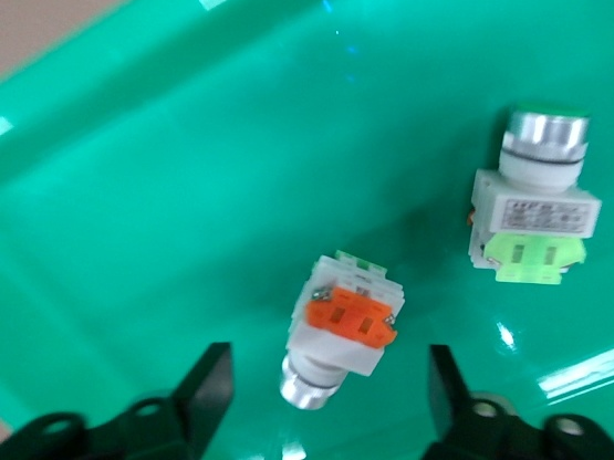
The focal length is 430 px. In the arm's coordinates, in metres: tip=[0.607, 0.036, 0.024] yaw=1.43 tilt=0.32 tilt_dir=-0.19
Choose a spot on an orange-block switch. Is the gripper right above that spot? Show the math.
Orange-block switch: pixel (342, 322)
Going straight down, the gripper lands at: (330, 361)
Gap right in the image: about 0.006 m
Gap up in the image: about 0.018 m
Image right, in the arm's axes = (cos(yaw), sin(yaw)) = (cos(1.43), sin(1.43)) = (0.140, 0.990)
Image up, in the arm's axes = (-sin(yaw), cos(yaw)) = (-0.990, 0.140)
Move = gap right * image right + gap up * image up = 0.006 * (0.140, 0.990) + 0.018 * (-0.990, 0.140) = (-0.017, 0.008) m
New position = tip + move = (0.607, 0.036) + (-0.017, 0.008) = (0.590, 0.044) m
Length of the move = sqrt((-0.017)^2 + 0.008^2) = 0.019 m
Lined up (within 0.02 m)? 0.019 < 0.02, so yes
